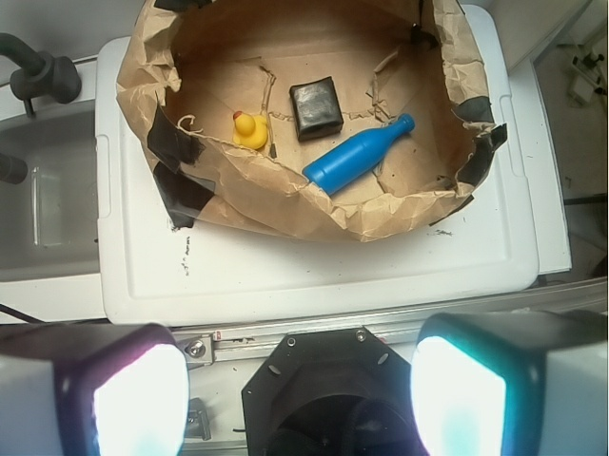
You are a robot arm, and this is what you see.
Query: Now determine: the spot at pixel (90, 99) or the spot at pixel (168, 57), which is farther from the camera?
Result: spot at pixel (90, 99)
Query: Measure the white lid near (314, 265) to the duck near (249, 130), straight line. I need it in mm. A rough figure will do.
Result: 136
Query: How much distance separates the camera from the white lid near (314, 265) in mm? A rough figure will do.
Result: 292
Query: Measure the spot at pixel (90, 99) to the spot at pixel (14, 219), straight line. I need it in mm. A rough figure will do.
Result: 154
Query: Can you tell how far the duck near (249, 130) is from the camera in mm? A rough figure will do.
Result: 280
